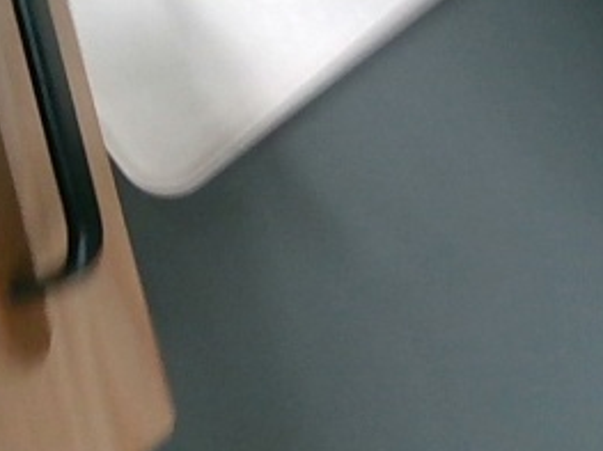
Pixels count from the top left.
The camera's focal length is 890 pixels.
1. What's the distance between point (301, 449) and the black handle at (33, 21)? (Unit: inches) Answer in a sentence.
The distance from point (301, 449) to the black handle at (33, 21) is 14.7 in.
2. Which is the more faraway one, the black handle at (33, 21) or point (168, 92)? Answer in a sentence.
Of the black handle at (33, 21) and point (168, 92), the more distant from the viewpoint is point (168, 92).
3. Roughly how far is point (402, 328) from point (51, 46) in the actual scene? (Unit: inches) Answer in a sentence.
Point (402, 328) and point (51, 46) sit about 13.0 in from each other.
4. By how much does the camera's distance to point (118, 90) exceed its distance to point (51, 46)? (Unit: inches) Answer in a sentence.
In this image, point (118, 90) is behind point (51, 46) by roughly 11.8 in.
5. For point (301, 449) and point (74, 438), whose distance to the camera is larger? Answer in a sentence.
Looking at point (301, 449) and point (74, 438), the one further back is point (301, 449).
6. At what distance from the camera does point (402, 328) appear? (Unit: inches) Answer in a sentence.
The picture puts point (402, 328) at a depth of 21.1 in.
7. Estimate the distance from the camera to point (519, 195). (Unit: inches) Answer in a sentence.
The camera sees point (519, 195) at a depth of 20.2 in.
